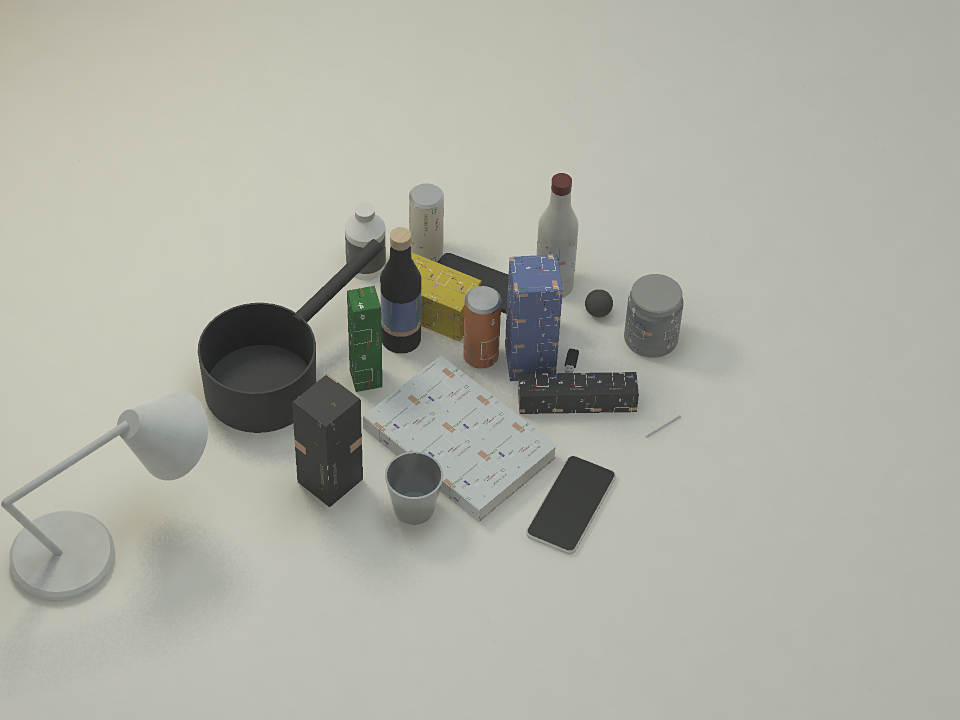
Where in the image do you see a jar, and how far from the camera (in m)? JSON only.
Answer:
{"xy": [653, 316], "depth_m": 3.226}

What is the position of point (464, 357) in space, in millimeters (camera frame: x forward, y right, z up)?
(3282, -23, 4)

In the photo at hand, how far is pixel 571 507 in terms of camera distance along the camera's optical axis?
311.6cm

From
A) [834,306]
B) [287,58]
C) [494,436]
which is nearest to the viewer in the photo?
[494,436]

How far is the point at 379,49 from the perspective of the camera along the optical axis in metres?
3.709

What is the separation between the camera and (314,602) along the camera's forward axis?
9.896 feet

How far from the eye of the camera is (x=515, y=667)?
2.959 meters

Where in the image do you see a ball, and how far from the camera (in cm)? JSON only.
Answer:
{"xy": [599, 303], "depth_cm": 331.7}

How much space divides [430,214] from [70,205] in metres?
0.591

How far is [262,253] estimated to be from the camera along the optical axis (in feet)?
11.203

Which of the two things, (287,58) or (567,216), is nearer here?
(567,216)

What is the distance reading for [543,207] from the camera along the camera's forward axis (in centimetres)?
349.0

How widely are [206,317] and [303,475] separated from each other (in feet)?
1.164

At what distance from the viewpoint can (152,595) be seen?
301.7 centimetres

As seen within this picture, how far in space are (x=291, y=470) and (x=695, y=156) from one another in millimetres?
889

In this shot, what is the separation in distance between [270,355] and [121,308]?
24.8cm

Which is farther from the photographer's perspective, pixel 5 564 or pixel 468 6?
pixel 468 6

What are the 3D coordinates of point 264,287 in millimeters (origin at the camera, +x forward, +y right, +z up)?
(3371, -330, 111)

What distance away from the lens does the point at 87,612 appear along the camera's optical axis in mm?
2998
